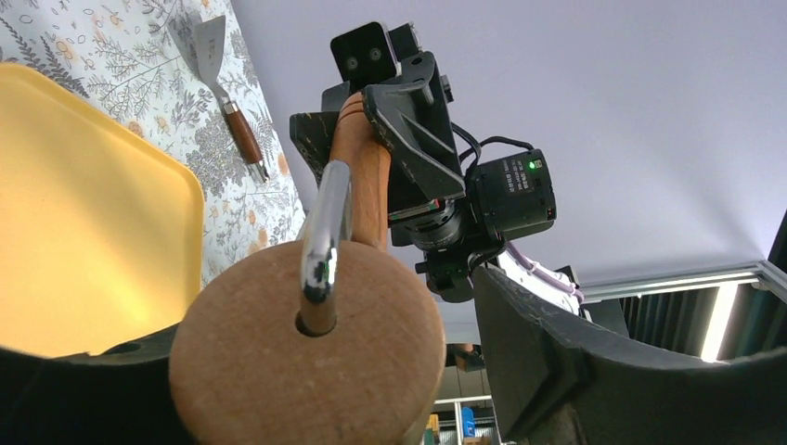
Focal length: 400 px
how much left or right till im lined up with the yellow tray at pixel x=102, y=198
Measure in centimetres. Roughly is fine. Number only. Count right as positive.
-24

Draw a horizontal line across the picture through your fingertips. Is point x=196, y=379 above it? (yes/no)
No.

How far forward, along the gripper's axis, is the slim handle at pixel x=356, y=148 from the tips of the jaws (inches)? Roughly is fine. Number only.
2

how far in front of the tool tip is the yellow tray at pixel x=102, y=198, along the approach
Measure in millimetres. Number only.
145

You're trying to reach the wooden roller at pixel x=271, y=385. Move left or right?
left

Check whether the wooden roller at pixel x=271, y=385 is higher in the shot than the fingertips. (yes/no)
No.

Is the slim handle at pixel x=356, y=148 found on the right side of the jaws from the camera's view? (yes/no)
No.

